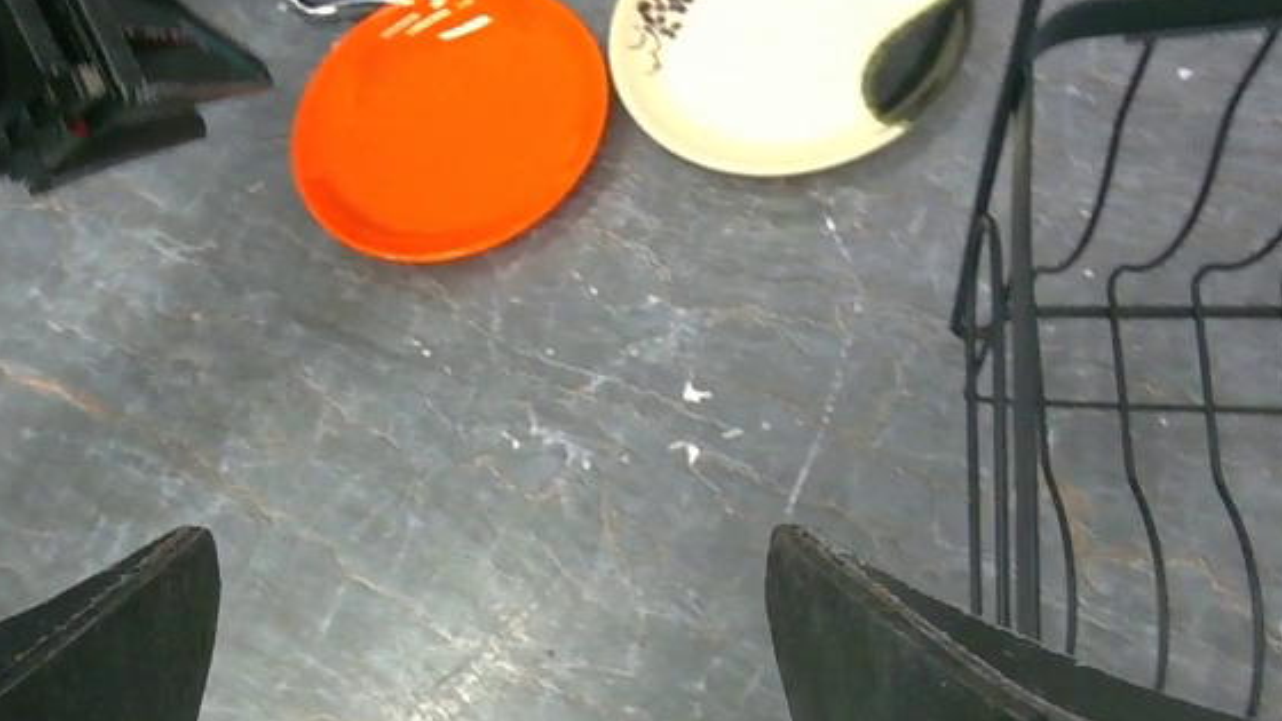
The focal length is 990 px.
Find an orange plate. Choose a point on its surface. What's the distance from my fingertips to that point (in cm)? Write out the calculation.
Where the fingertips would meet: at (490, 545), depth ~ 15.0 cm
Orange plate: at (447, 131), depth ~ 46.5 cm
Forward = object depth - fingertip depth = 46.5 - 15.0 = 31.5 cm
Right of the fingertips ~ -2.4 cm
Down from the fingertips ~ -15.9 cm
Straight-line distance = sqrt(forward**2 + right**2 + down**2) = sqrt(31.5**2 + (-2.4)**2 + (-15.9)**2) = 35.4 cm
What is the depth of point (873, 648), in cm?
10.7
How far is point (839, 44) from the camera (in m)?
0.429
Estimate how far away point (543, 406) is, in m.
0.414
